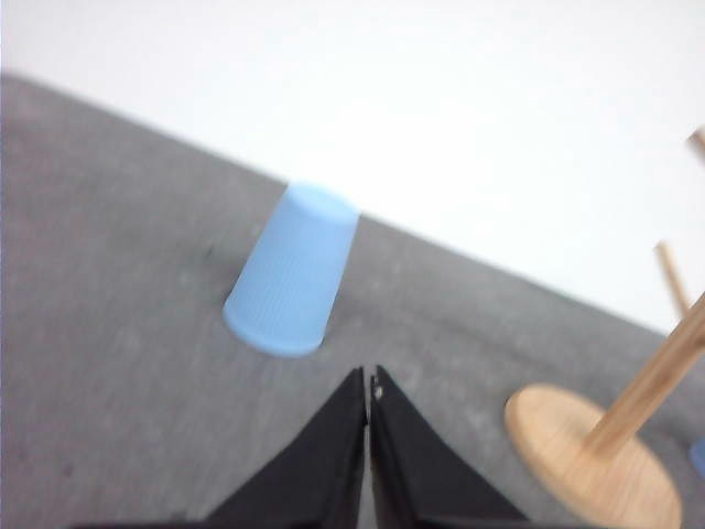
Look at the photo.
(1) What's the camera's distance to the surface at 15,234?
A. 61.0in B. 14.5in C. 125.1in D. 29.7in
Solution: B. 14.5in
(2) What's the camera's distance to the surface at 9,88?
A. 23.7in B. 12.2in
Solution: A. 23.7in
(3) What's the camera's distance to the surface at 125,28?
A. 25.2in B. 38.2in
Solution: A. 25.2in
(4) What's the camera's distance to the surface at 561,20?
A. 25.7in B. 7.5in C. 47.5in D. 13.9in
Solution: A. 25.7in
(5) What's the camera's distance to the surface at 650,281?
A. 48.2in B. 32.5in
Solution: B. 32.5in
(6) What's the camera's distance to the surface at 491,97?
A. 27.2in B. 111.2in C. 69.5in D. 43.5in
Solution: A. 27.2in
